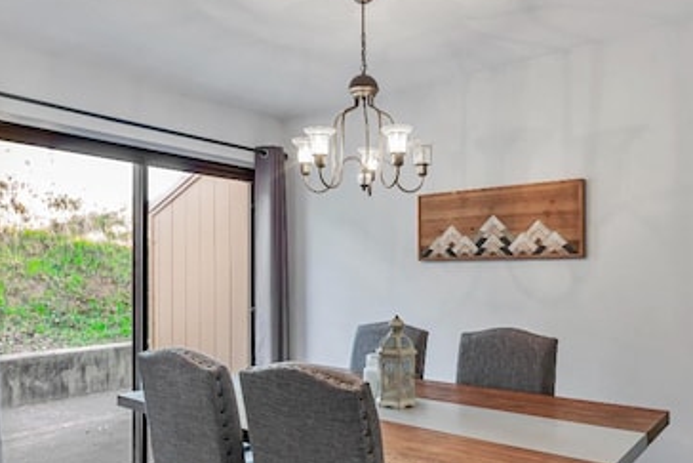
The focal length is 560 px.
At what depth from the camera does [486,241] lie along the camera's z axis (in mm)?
3281

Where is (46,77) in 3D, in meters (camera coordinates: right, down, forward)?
(-1.61, -0.82, 3.30)

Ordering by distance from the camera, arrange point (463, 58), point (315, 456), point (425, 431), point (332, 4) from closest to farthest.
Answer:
1. point (315, 456)
2. point (425, 431)
3. point (332, 4)
4. point (463, 58)

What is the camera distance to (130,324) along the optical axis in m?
3.66

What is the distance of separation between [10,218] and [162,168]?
967 millimetres

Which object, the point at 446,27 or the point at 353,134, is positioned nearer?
the point at 446,27

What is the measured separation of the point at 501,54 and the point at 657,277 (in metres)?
1.46

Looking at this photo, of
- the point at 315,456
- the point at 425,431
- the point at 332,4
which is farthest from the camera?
the point at 332,4

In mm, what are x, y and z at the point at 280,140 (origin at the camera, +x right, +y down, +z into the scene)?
(-492, -690, 4520)

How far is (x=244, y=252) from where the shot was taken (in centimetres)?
443

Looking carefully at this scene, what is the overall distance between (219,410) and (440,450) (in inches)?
27.7

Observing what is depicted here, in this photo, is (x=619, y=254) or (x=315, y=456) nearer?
(x=315, y=456)

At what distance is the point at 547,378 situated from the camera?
2.37 m

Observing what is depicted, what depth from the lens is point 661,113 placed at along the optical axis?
2.74 meters

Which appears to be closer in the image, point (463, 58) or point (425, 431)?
point (425, 431)

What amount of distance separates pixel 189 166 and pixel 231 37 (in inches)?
49.6

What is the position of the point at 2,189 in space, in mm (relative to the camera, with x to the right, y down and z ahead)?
(-1857, -211, 3274)

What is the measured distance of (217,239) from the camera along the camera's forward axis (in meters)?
4.32

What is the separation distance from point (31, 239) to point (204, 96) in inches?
55.3

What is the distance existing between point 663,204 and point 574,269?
1.79 ft

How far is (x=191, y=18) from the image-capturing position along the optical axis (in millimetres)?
2848

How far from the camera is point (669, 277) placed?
266cm

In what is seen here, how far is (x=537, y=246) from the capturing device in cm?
308
